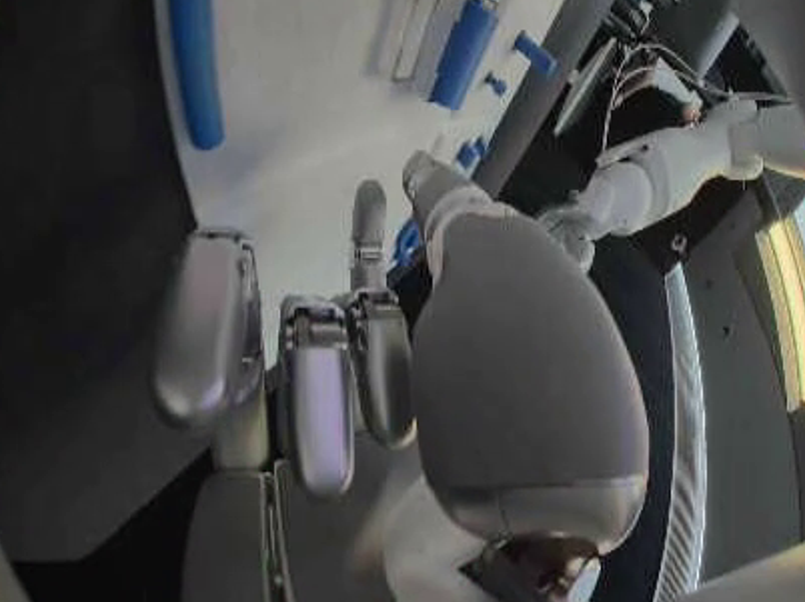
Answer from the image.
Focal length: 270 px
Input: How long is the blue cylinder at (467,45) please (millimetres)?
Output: 60 mm.
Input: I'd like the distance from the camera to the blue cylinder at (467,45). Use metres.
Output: 0.138 m.
